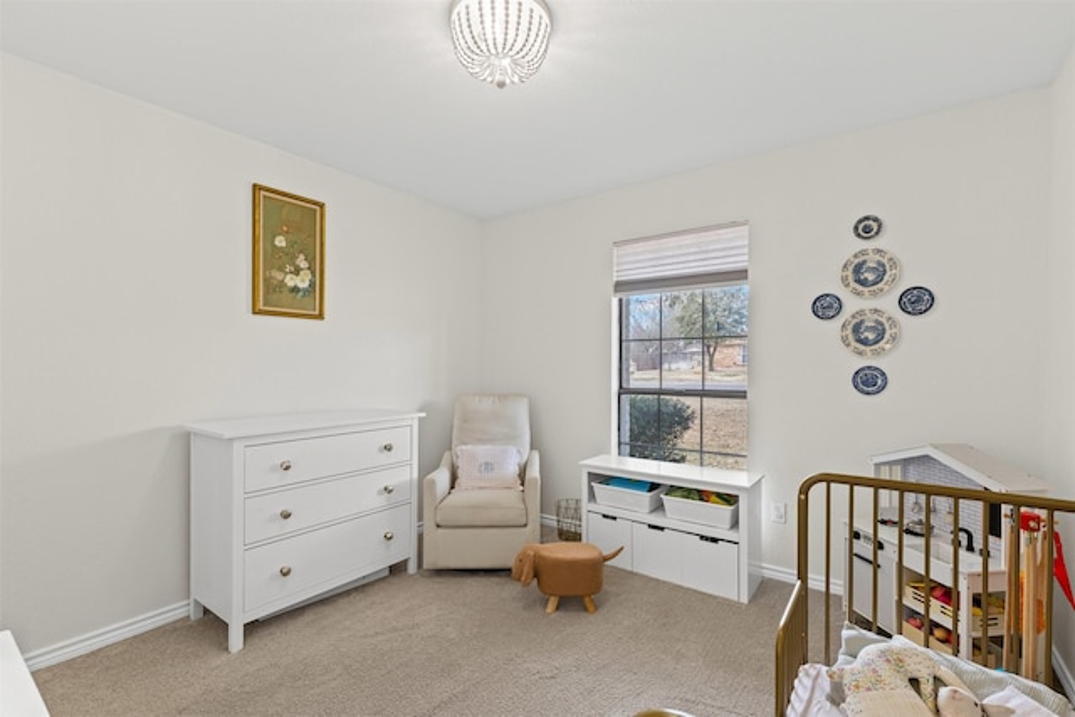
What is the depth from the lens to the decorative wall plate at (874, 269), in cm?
258.4
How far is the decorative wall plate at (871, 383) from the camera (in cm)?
259.6
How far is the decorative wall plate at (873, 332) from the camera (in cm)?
258.2
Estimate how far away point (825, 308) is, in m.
2.715
